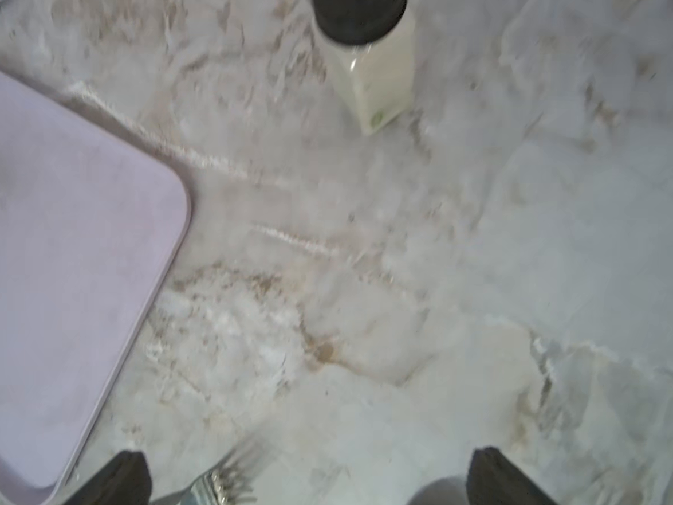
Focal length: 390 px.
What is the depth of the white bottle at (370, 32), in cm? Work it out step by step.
Real span ~ 4.6 cm
Endpoints: (319, 41), (414, 25)
Apparent span = sqrt((414 - 319)**2 + (41 - 25)**2) = 96 px
Distance = focal length * real span / apparent span = 390 * 4.6 / 96 = 18.7 cm
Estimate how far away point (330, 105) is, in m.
0.278
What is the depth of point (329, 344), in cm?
26.1
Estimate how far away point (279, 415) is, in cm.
26.4
